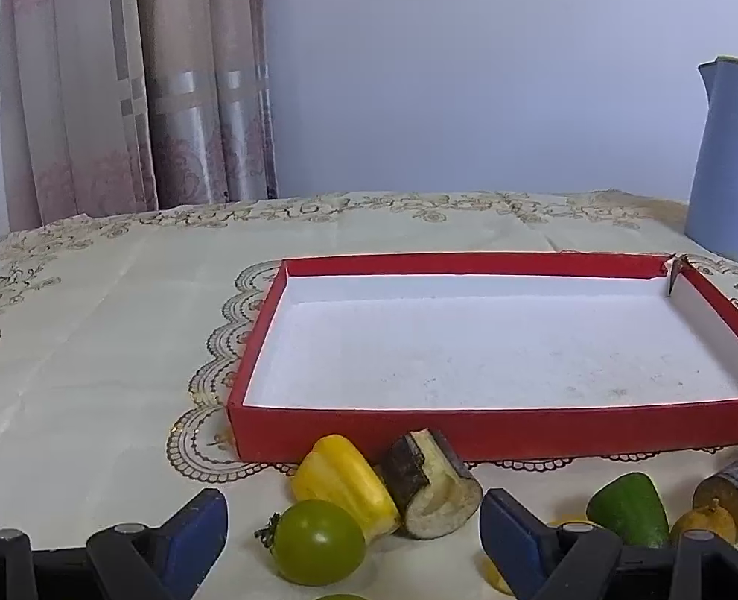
Query: Report the point-to-point distance between the green tomato located at 319,542 and the empty red tray located at 517,431. Measure in cm. No need to be exact. Don't use digits.
Result: eleven centimetres
Query: Report the point-to-point distance between the eggplant chunk located at 432,484 and the spot at 663,76. Measure in cm. No need to be exact. Don't use digits.
Result: one hundred fourteen centimetres
Query: Report the point-to-point distance between the spot at 600,156 and the spot at 635,128. Measure in cm. No need to be exact. Don't use digits.
Result: eleven centimetres
Query: Report the point-to-point distance between the spot at 347,92 and the spot at 693,352. Measure in cm. No need to be exact. Don't use digits.
Result: one hundred eleven centimetres
Query: Report the point-to-point distance between the spot at 721,273 and the spot at 147,349. Measure in cm. No need to be exact. Don't use digits.
Result: fifty-three centimetres
